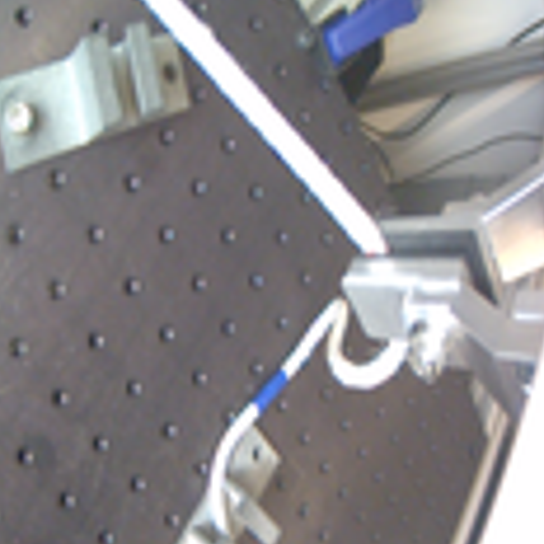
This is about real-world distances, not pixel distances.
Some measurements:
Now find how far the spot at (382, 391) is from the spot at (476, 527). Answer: ~197 millimeters
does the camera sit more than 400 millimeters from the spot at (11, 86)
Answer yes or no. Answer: no
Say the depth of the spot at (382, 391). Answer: Estimated at 328 millimeters.
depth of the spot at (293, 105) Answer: I'd estimate 276 millimeters.
